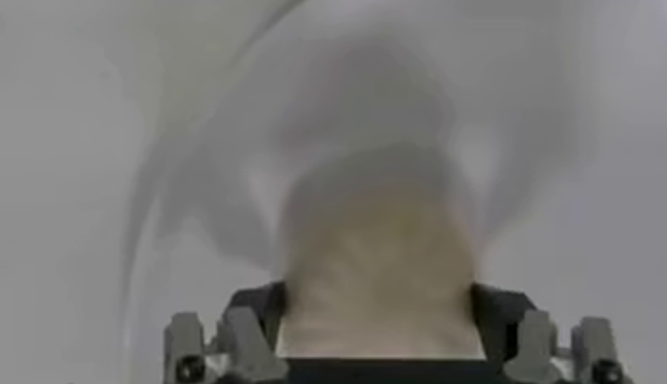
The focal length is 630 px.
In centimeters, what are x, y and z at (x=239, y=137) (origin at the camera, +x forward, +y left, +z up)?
(23.9, 3.6, 2.1)

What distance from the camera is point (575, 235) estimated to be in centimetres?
25.6

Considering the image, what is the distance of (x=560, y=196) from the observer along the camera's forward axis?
10.01 inches

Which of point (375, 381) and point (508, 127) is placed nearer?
point (375, 381)

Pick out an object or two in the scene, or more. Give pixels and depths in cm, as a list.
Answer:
- plate [629,158]: 25.4 cm

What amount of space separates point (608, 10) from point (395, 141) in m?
0.100

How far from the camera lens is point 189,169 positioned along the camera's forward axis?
23.9cm

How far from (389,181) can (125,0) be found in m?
0.126

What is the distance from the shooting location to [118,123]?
0.814ft

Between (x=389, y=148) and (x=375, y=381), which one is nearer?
(x=375, y=381)

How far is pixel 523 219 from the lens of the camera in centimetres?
25.4

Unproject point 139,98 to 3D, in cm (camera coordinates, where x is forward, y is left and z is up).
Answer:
(24.8, 7.7, 3.7)

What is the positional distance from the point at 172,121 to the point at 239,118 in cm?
3.0

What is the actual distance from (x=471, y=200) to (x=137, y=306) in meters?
0.137

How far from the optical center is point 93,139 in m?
0.248

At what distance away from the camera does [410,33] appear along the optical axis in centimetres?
24.1

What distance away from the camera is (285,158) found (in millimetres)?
243
